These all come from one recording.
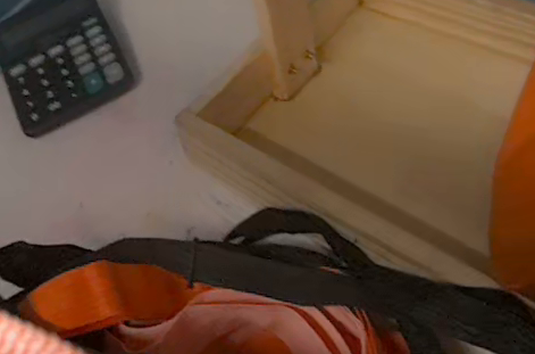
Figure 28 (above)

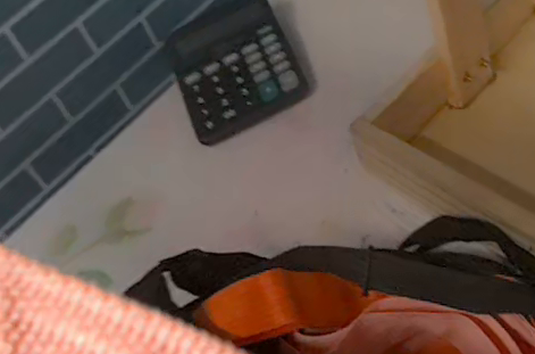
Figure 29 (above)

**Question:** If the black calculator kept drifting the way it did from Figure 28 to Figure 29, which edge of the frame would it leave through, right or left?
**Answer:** right

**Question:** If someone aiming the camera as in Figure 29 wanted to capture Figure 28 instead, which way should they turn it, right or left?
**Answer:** right

